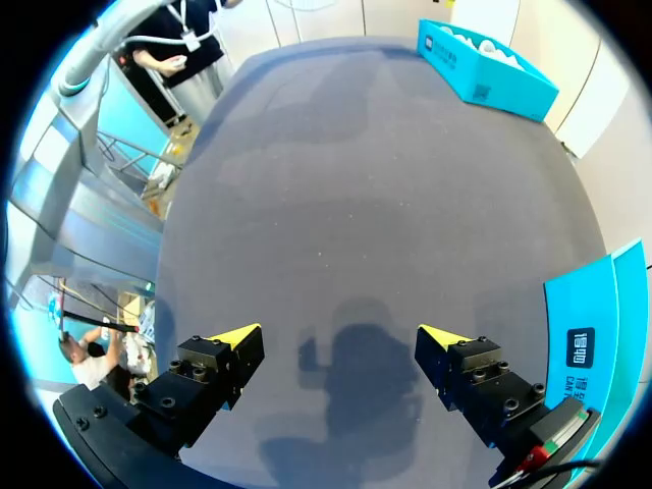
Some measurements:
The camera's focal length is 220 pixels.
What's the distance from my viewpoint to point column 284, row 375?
22.2 cm

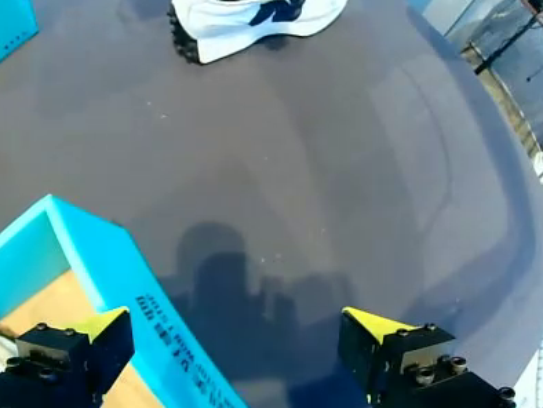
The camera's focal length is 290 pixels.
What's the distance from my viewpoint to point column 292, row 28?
35.4 cm

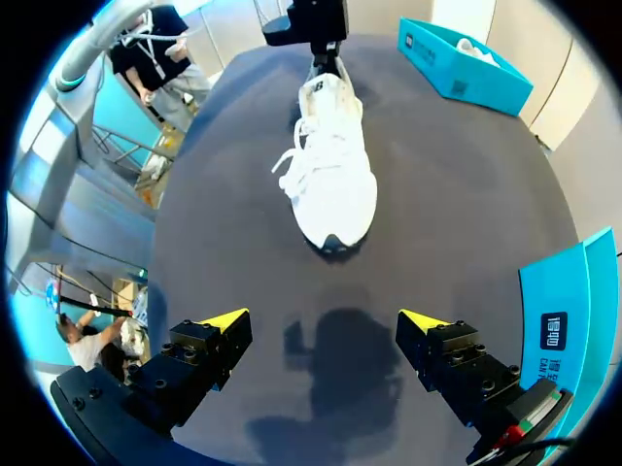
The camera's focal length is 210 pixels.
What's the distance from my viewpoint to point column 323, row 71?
21.9 cm

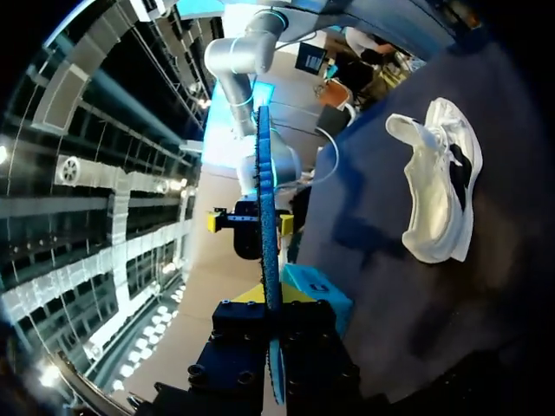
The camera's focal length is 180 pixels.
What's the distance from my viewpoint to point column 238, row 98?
44.5 cm

